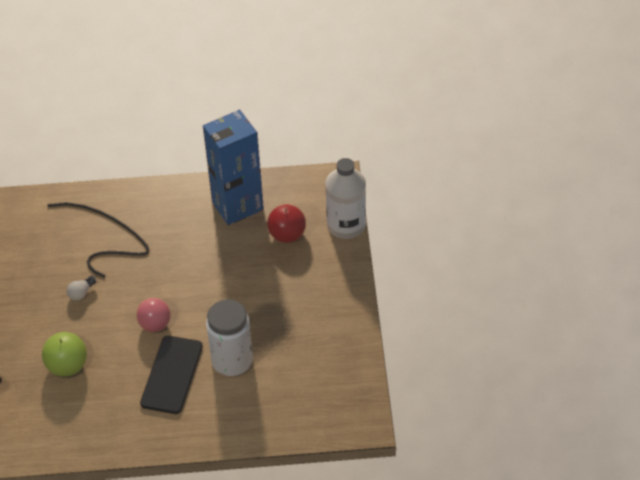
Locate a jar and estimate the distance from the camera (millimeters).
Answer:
[229,337], 2280 millimeters

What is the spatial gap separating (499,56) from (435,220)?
1.913ft

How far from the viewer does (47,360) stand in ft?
7.656

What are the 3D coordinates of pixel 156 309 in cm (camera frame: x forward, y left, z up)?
(238.7, 26.8, -11.4)

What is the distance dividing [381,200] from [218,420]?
126.8 centimetres

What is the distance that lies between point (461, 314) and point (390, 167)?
0.468 meters

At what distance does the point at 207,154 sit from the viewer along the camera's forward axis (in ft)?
8.174

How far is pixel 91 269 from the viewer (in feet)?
8.220

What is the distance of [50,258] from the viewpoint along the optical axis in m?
2.529

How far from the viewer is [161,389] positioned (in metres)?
2.344

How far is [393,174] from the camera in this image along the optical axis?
3535 millimetres

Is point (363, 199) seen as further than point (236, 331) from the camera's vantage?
Yes

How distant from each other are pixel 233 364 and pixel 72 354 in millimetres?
258

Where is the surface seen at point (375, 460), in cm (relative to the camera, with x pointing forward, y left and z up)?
(303.7, -11.6, -45.9)

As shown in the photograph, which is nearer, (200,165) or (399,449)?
(399,449)

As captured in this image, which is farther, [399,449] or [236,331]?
[399,449]

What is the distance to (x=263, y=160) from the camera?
3.574 m

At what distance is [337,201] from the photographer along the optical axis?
246.9cm
